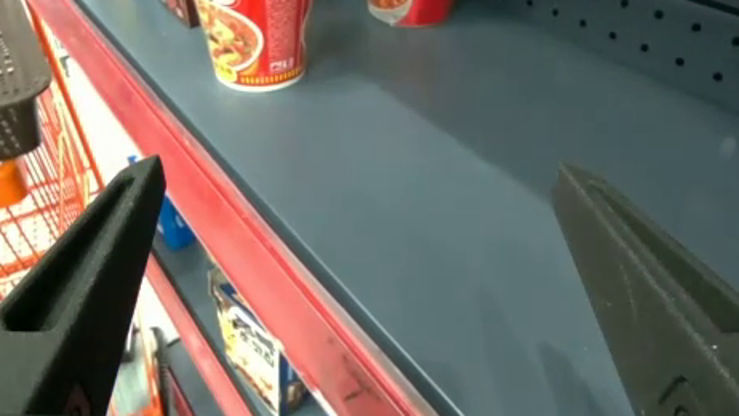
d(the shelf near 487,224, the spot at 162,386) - 83.4 centimetres.
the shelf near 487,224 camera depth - 29.5 centimetres.
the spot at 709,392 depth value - 8.1 centimetres.
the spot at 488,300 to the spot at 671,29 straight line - 26.5 centimetres.
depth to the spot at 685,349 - 8.6 centimetres.
